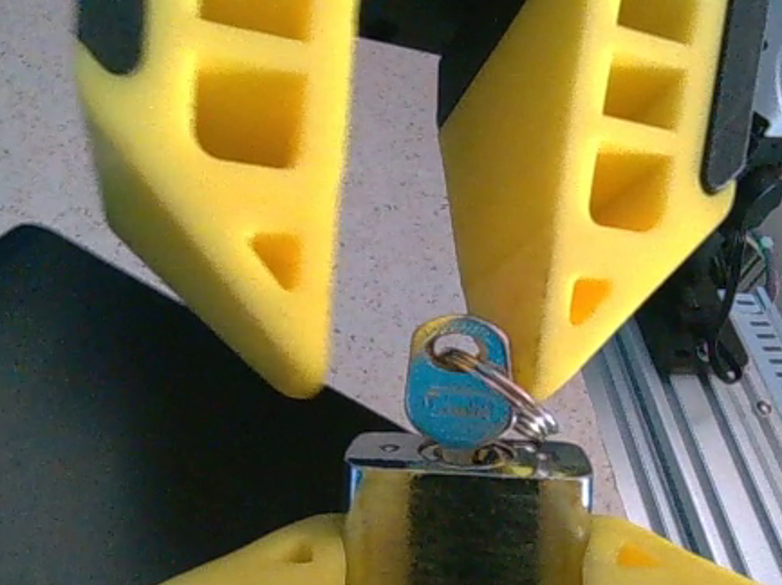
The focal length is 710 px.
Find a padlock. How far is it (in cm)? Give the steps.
Position in the image: (463, 549)
Edges: (345, 552), (580, 565)
Size in pixels = sqrt((580 - 345)^2 + (565 - 552)^2) = 235 px
Actual size ≈ 2.7 cm
Distance = focal length * actual size / size in pixels = 710 * 2.7 / 235 = 8.2 cm
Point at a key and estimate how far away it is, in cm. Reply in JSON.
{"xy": [456, 410], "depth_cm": 8.3}
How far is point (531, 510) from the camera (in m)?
0.079
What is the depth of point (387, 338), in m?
0.429
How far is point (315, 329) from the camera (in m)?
0.073
